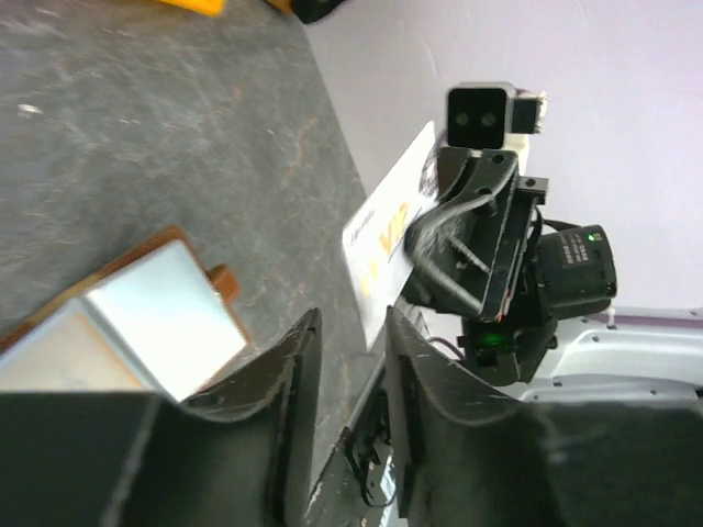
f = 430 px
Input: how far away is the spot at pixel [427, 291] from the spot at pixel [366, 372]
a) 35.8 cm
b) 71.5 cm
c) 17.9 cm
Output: a
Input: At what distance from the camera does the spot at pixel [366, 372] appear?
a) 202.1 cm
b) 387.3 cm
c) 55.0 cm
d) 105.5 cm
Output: c
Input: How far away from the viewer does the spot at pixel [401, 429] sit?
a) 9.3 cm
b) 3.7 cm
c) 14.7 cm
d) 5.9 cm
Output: a
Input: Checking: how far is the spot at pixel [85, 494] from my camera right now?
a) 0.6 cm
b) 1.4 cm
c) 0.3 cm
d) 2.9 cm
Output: d
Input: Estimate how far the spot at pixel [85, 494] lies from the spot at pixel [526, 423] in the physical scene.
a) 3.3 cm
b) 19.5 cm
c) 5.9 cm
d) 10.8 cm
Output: a
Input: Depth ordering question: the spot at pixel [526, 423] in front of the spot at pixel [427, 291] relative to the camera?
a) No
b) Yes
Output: b
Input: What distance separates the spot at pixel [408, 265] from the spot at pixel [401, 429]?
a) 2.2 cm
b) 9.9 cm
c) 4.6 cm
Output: b
